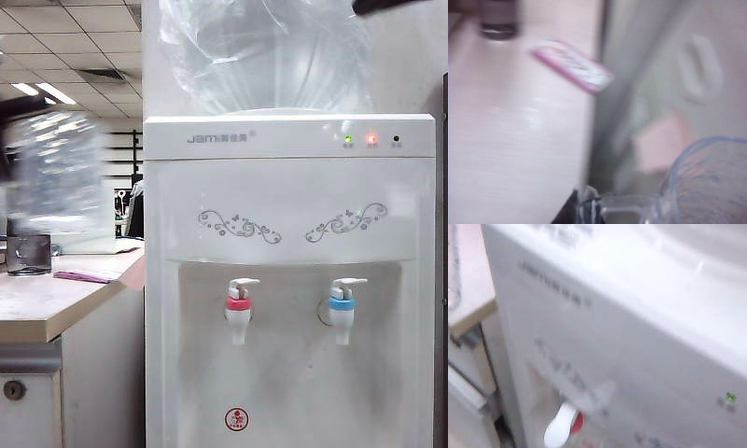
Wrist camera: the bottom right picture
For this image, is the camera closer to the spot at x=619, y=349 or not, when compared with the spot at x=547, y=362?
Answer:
Yes.
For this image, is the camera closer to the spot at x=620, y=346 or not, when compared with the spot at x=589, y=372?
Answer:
Yes.
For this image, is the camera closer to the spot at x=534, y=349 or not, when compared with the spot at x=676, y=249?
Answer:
No.
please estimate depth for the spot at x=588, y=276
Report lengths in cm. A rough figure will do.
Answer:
The depth is 23 cm.
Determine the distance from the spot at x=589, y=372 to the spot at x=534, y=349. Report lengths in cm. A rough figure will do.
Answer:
The distance is about 7 cm.
